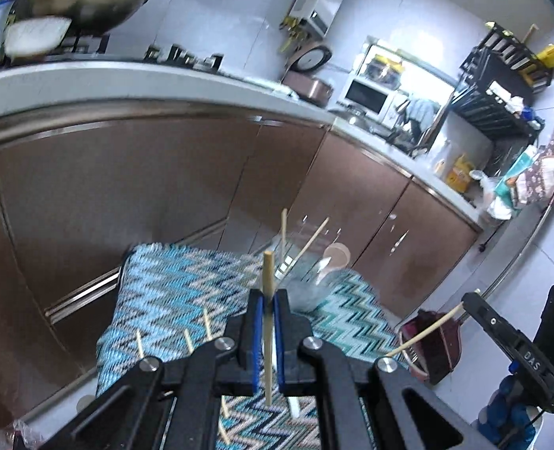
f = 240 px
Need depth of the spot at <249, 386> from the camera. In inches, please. ~2.6 inches
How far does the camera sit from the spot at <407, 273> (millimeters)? ~1101 millimeters
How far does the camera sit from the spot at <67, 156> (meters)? ~0.210 meters
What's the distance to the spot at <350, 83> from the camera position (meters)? ~1.387 meters
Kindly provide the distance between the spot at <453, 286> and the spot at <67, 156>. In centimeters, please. ~132.8 centimeters
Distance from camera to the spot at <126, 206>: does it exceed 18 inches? nope
